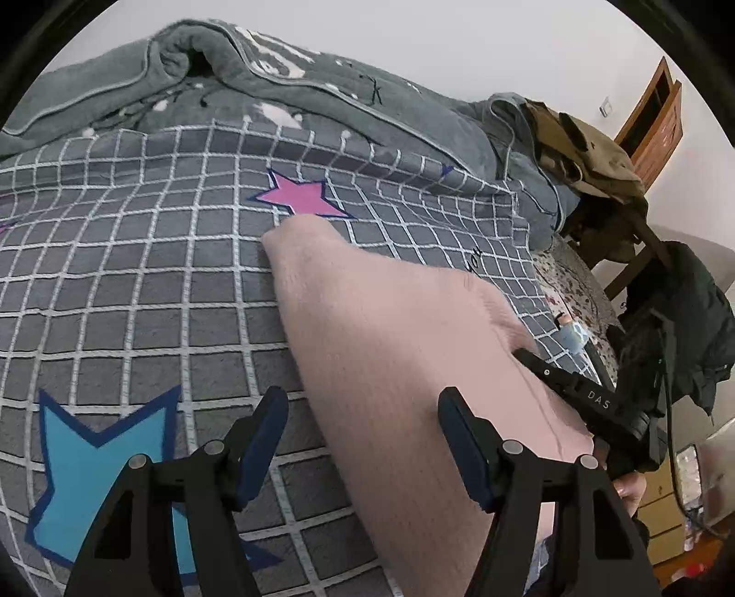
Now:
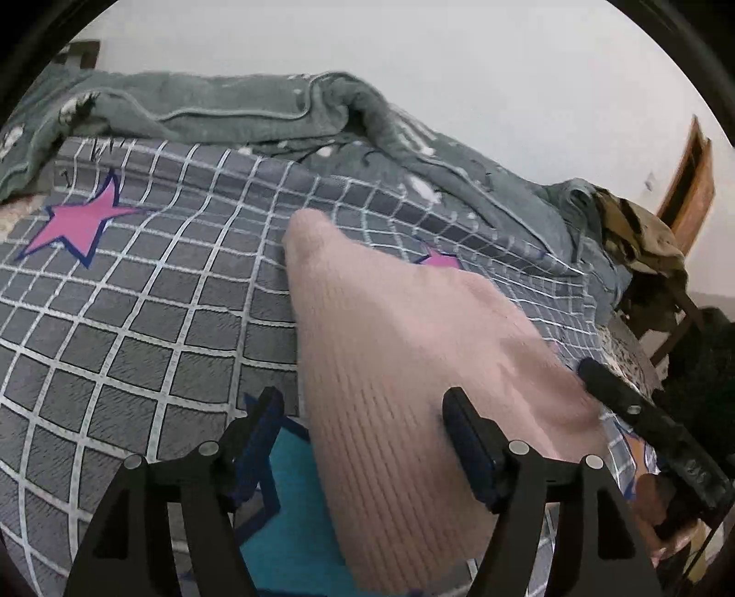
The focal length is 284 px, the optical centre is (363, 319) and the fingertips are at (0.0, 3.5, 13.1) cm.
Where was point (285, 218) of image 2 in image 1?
[125, 187]
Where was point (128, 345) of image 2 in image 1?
out of view
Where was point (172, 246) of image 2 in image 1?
[17, 257]
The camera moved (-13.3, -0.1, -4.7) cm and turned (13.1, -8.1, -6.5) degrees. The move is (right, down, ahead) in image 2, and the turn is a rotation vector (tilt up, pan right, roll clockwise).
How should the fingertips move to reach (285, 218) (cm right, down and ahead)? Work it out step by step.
Match in image 1: (125, 187)
Lens distortion: too large to triangulate
Depth ≈ 32.1 cm
Right of the camera ≈ -9.5 cm
Down from the camera ≈ -12.3 cm
Offset = (right, down, depth) − fingertips = (-9.5, -12.3, 32.1) − (0.0, 3.5, 13.1) = (-9.5, -15.8, 19.0) cm
Between the fingers? no
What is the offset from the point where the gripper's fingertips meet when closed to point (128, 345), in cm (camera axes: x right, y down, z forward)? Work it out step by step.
Match in image 1: out of view, so can't triangulate
Depth ≈ 13.0 cm
Right of the camera ≈ -14.5 cm
Down from the camera ≈ 1.6 cm
Offset = (right, down, depth) − fingertips = (-14.5, 1.6, 13.0) − (0.0, 3.5, 13.1) = (-14.5, -1.9, -0.1) cm
Between the fingers? no
